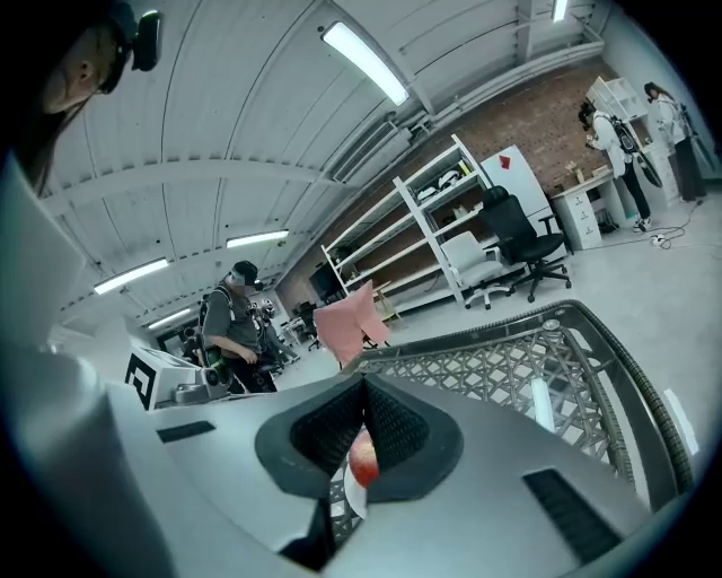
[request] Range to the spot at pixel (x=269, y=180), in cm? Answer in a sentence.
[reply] The spot at pixel (x=269, y=180) has a depth from the camera of 204.7 cm.
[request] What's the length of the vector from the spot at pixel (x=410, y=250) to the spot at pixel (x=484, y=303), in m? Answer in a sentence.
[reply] As the crow flies, the spot at pixel (x=410, y=250) to the spot at pixel (x=484, y=303) is 1.275 m.
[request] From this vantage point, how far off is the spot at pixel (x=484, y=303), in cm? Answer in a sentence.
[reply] The camera is separated from the spot at pixel (x=484, y=303) by 177.0 cm.
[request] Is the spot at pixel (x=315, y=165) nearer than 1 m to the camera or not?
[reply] Nope
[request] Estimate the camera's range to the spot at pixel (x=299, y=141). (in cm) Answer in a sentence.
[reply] The camera sees the spot at pixel (x=299, y=141) at a depth of 169.5 cm.
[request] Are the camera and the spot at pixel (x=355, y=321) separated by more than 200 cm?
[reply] Nope
